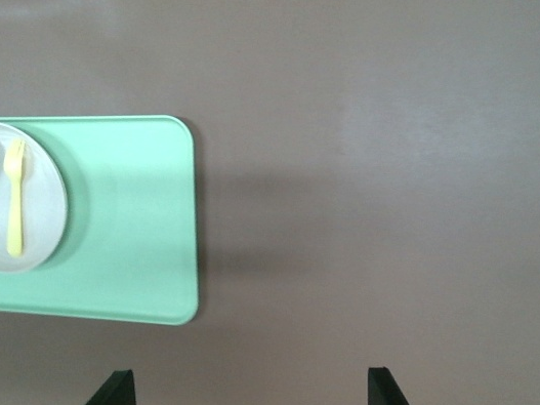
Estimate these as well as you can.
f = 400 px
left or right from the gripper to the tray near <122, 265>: left
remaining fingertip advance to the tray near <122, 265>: 363 mm
